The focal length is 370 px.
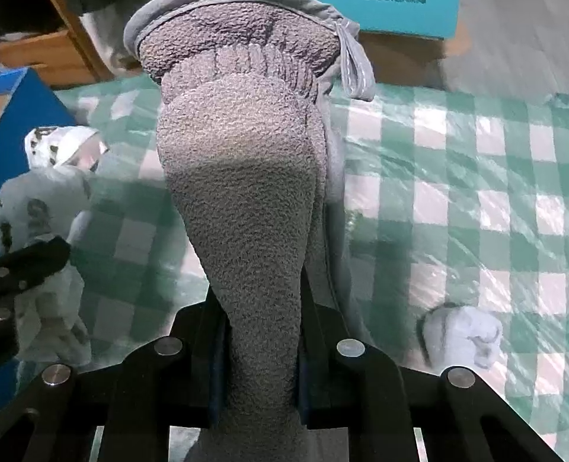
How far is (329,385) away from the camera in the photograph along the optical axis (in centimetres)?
7.4

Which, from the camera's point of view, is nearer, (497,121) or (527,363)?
(527,363)

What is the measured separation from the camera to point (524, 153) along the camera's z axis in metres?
0.276

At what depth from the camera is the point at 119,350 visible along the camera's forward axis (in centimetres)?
25.3

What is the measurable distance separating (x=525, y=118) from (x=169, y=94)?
323 mm

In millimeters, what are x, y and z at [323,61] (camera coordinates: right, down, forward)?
(14, -55, 110)

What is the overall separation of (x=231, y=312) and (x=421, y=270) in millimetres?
215

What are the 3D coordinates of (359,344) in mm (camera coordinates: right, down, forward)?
(18, 27, 83)

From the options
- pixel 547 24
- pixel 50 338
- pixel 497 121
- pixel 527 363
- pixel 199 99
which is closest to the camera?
pixel 199 99

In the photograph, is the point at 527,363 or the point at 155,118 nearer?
the point at 527,363

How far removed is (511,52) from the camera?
0.779 metres

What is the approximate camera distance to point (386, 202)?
288 mm

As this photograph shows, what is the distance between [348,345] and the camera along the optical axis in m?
0.082

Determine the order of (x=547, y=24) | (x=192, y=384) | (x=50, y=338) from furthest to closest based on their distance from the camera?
(x=547, y=24) → (x=50, y=338) → (x=192, y=384)

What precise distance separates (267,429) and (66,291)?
0.448 ft

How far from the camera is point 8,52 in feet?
2.303

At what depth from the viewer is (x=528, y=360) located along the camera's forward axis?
0.754ft

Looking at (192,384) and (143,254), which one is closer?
(192,384)

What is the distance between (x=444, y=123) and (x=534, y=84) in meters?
0.733

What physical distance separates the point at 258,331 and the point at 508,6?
128.8 centimetres

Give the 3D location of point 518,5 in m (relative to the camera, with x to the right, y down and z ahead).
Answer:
(0.805, -0.710, 0.854)

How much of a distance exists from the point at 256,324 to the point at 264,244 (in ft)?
0.067

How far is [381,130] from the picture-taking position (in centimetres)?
29.9
